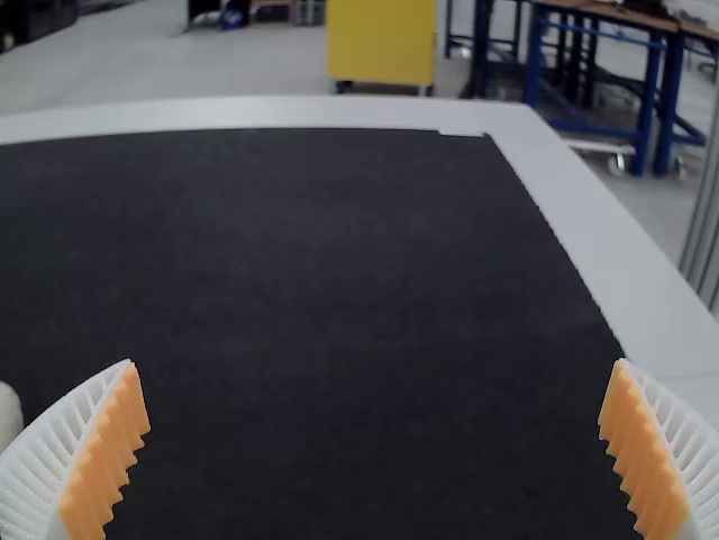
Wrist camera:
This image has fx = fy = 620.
depth from camera for pixel (67, 126)
Reply in plain English.
Measured from the camera, pixel (67, 126) is 36.3 inches away.
am i right that pixel (327, 203) is further from camera than pixel (431, 325)
Yes or no?
Yes.
Which has more distance from the camera: pixel (586, 252) or pixel (491, 386)? Reply in plain English.
Comparing how far pixel (491, 386) and pixel (586, 252) are from the camera, the farther is pixel (586, 252).
Tell me how much more distant pixel (75, 126) is than pixel (456, 284). Reply in plain English.
Along the optical axis, pixel (75, 126) is offset behind pixel (456, 284) by 15.9 inches.
How far do you reckon pixel (67, 126) is from pixel (75, 126)? Reply in plain English.
In the real scene, pixel (67, 126) and pixel (75, 126) are separated by 0.8 inches, point to point.
need distance pixel (327, 203) to pixel (491, 386)
Reply in plain English.
The straight-line distance between pixel (327, 203) and pixel (491, 386) is 12.4 inches.
